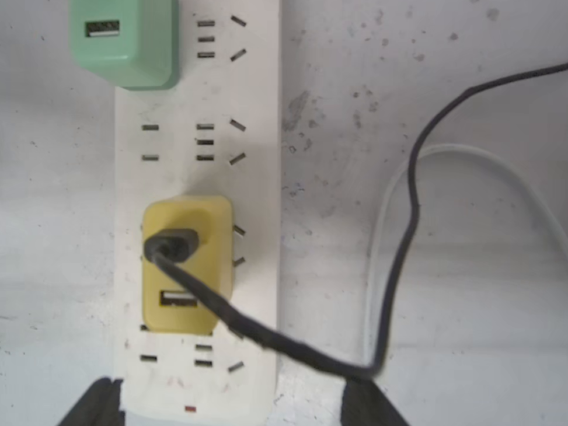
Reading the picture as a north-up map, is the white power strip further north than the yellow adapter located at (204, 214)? yes
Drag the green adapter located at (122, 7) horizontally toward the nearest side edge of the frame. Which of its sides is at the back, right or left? right
